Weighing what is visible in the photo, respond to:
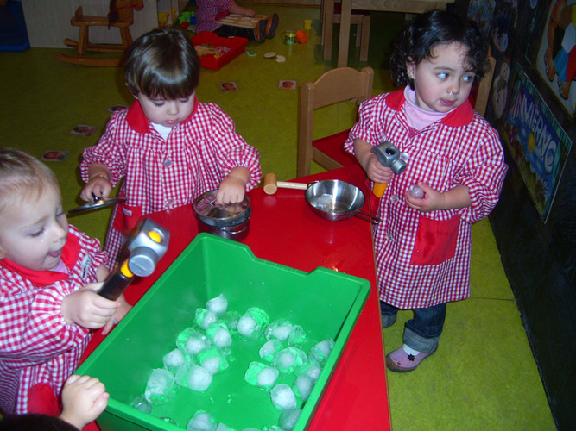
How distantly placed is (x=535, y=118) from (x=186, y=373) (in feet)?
5.40

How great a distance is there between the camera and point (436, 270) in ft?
4.47

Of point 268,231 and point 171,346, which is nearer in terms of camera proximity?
point 171,346

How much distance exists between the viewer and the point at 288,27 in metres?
4.58

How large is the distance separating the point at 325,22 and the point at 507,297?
9.12ft

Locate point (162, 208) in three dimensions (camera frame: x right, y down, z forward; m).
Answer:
(-0.38, -0.02, 1.41)

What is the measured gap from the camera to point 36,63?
3.72m

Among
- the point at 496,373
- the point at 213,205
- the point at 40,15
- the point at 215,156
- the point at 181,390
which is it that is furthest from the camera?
the point at 40,15

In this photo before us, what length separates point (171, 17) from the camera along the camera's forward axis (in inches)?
171

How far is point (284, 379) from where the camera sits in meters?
0.92

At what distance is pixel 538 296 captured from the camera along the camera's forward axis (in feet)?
5.65

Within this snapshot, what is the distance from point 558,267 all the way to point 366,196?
0.81 meters

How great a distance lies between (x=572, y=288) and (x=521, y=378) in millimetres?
404

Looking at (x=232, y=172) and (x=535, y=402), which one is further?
(x=535, y=402)

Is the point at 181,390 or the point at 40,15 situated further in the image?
the point at 40,15

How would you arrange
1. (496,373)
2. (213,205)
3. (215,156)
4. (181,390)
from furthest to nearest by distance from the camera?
(496,373)
(215,156)
(213,205)
(181,390)

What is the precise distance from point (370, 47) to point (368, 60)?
333 mm

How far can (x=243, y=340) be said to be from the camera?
996mm

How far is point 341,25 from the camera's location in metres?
3.32

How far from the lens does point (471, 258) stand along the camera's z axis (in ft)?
6.99

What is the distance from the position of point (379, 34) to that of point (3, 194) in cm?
434

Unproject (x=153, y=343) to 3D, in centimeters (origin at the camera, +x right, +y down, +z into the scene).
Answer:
(-26, 25, 90)

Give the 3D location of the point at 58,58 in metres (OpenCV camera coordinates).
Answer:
(-1.82, -1.25, 3.70)
